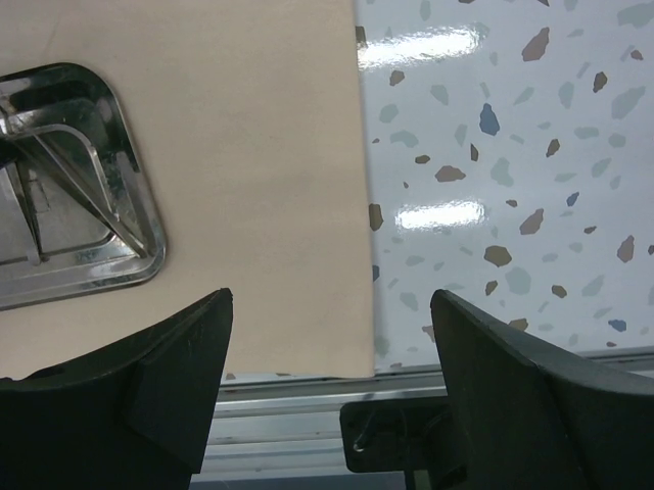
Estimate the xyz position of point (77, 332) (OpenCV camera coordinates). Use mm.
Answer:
(-221, 69, 340)

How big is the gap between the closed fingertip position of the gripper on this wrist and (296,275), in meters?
0.167

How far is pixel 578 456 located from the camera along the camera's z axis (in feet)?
0.203

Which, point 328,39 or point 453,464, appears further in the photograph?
point 453,464

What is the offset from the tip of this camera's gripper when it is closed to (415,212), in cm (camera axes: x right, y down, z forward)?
(6.1, -4.6, 14.9)

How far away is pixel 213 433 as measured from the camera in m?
0.369

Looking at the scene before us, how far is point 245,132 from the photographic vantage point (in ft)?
0.930

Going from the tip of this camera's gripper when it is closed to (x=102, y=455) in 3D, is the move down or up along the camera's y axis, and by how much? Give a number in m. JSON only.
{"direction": "down", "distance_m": 0.017}

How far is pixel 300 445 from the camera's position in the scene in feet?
1.203

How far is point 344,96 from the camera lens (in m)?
0.273

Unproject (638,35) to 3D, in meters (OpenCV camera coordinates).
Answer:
(0.194, -0.139, 0.255)

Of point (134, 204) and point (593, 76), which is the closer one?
point (593, 76)

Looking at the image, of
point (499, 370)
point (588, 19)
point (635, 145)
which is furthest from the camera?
point (635, 145)

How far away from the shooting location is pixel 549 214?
11.54 inches

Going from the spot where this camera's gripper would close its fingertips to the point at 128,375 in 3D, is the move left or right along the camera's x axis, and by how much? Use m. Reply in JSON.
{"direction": "left", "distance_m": 0.037}

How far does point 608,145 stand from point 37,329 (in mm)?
473

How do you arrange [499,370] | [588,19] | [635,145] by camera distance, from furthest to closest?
1. [635,145]
2. [588,19]
3. [499,370]

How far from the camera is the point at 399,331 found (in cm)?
32.9

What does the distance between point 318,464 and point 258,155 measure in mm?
283

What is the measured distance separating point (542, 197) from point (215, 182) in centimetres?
23.9

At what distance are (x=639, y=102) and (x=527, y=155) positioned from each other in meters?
0.077

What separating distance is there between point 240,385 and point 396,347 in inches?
5.56

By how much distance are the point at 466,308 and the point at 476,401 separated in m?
0.027

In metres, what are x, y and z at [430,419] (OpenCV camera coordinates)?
(0.080, 0.141, 0.336)

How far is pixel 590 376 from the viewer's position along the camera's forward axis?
0.070 meters

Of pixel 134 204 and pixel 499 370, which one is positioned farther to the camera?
pixel 134 204

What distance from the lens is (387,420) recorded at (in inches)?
13.59
